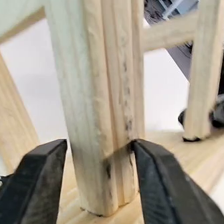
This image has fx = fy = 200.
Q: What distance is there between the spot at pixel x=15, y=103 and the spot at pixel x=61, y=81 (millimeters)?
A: 81
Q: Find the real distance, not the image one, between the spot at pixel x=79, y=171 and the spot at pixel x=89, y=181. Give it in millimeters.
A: 7
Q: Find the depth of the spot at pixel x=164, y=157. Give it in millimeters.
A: 75
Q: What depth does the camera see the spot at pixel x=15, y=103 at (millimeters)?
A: 153
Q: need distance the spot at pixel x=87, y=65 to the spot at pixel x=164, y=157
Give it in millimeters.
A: 48
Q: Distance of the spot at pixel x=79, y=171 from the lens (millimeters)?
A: 100
